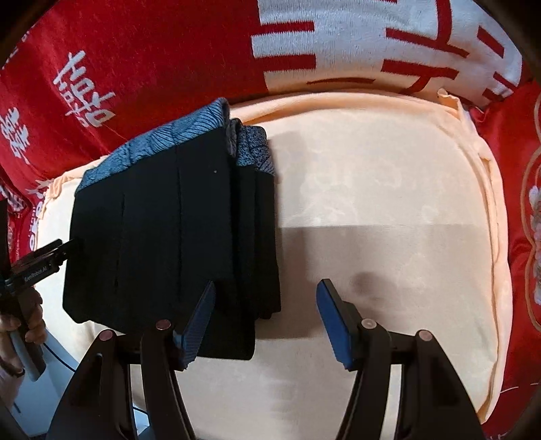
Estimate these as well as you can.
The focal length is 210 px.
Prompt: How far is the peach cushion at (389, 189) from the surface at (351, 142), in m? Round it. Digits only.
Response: 0.06

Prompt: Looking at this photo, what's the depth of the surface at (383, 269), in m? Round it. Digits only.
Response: 0.16

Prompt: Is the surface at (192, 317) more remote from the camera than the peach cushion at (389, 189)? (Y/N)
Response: N.

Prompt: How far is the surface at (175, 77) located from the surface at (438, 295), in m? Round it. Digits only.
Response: 0.35

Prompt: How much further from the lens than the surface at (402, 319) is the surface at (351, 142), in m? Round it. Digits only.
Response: 0.04

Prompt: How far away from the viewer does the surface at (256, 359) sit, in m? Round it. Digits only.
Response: 0.17

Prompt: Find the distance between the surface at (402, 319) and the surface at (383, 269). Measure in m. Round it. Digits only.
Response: 0.05

